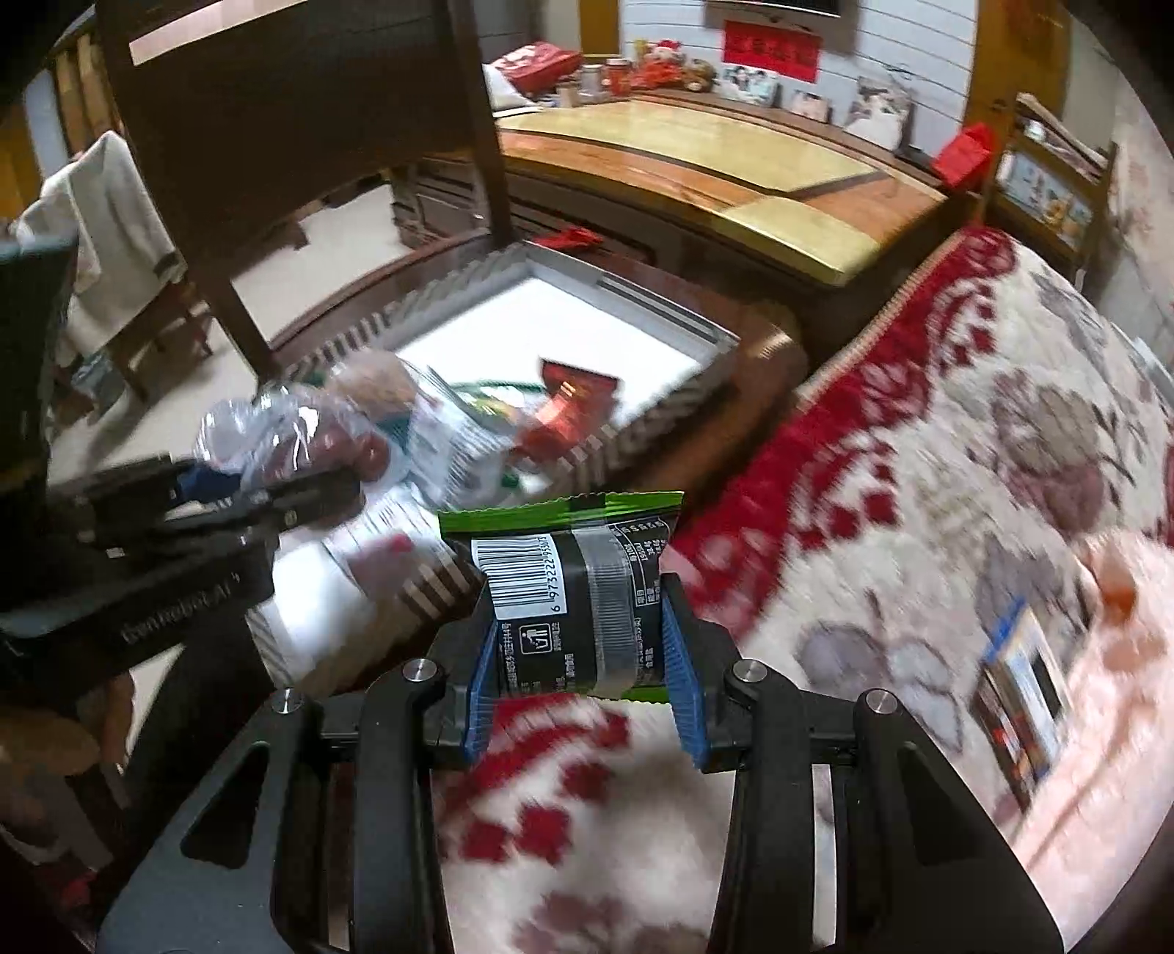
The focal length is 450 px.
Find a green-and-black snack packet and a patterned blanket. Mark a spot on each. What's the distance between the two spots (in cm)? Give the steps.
Green-and-black snack packet: at (572, 568), depth: about 9.9 cm
Patterned blanket: at (870, 481), depth: about 25.6 cm
Difference across the image: about 19.4 cm
Depth difference = 25.6 - 9.9 = 15.7 cm
Straight-line distance = sqrt(difference across the image^2 + depth difference^2) = sqrt(19.4^2 + 15.7^2) = 25.0 cm
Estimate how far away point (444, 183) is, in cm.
93.0
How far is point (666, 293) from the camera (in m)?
0.36
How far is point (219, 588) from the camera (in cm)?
8.1
